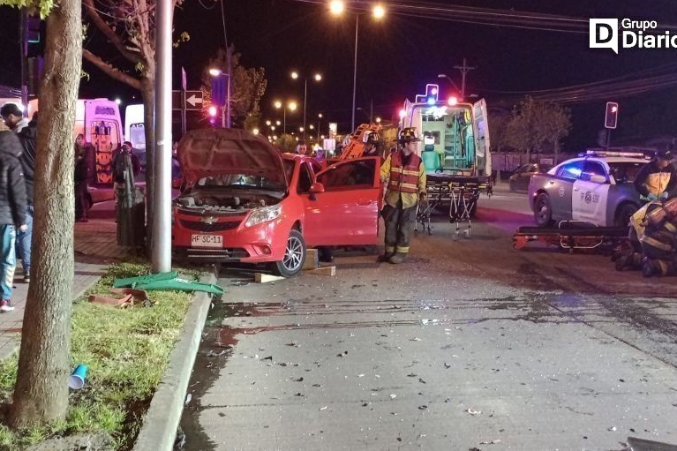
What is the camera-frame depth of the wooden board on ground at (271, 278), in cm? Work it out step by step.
Opposite edges: (254, 276), (284, 279)
Actual span parallel to the image plane ≈ 39.8 cm
Span in the image = √((284 - 254)² + (279 - 276)²) = 30 px
Focal length ≈ 660 px
Distance from the camera = focal length × actual span / span in the image = 660 × 39.8 / 30 = 875.6 cm
